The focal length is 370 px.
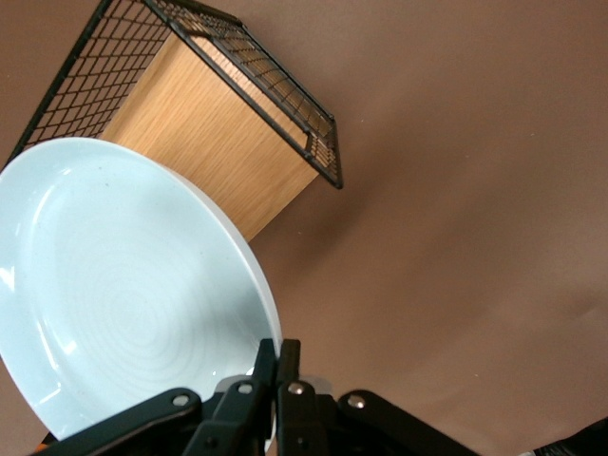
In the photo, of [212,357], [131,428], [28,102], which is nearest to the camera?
[131,428]

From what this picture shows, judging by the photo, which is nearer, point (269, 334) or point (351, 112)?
point (269, 334)

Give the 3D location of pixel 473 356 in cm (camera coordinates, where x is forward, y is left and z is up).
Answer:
(59.2, -27.1, -20.6)

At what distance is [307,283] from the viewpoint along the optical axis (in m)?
0.55

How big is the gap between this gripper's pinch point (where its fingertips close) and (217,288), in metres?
0.05

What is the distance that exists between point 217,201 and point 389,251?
0.920 feet

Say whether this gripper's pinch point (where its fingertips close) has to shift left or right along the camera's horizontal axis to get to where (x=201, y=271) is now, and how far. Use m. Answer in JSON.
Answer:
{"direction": "left", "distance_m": 0.040}

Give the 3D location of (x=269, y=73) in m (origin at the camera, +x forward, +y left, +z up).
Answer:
(0.329, 0.033, 0.140)

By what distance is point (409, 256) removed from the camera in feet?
1.70

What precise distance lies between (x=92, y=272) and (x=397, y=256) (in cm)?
40.3

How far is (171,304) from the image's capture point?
0.632ft

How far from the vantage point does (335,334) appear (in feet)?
1.92

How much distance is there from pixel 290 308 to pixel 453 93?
0.37 meters

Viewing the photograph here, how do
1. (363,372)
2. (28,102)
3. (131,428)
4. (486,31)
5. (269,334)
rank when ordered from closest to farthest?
(131,428) → (269,334) → (486,31) → (28,102) → (363,372)

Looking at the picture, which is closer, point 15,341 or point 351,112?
point 15,341

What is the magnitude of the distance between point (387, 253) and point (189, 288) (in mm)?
375

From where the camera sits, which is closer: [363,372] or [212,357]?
[212,357]

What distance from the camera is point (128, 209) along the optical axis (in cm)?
17.7

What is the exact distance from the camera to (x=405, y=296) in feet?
1.80

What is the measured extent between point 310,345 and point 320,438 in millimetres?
526

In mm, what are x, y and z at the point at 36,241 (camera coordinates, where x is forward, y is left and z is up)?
(198, 146, -7)

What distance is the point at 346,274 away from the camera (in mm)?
536

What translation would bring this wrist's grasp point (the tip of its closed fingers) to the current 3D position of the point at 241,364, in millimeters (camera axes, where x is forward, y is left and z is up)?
(17, 21, -7)

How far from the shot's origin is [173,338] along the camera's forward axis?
0.654ft

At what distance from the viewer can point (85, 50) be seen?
16.64 inches

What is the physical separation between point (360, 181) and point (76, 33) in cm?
37.4

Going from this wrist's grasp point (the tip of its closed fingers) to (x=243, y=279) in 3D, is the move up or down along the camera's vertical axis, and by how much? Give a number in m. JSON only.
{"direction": "up", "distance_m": 0.037}
